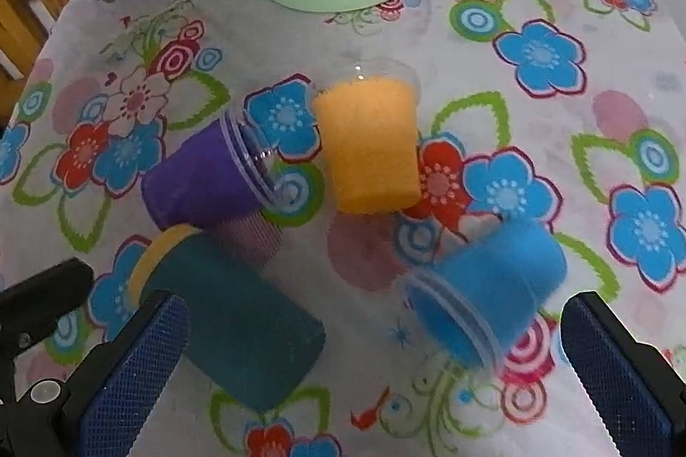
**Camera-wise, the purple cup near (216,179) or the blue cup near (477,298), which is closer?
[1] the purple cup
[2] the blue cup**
[2]

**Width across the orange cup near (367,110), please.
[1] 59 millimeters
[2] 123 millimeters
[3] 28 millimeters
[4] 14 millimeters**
[1]

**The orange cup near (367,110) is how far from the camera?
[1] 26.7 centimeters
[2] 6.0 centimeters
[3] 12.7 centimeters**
[1]

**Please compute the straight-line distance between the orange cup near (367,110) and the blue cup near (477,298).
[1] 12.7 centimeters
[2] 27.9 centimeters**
[1]

